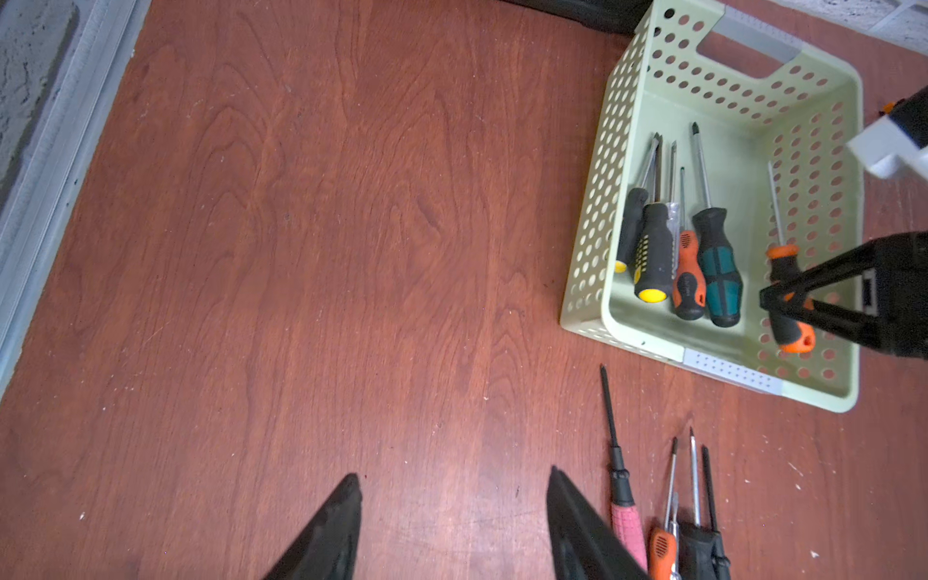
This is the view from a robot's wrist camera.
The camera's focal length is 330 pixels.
forward end effector travel left to the handle at x=791, y=329 ... 15.4 centimetres
sideways alignment to the handle at x=791, y=329 ... Right: 26.2 centimetres
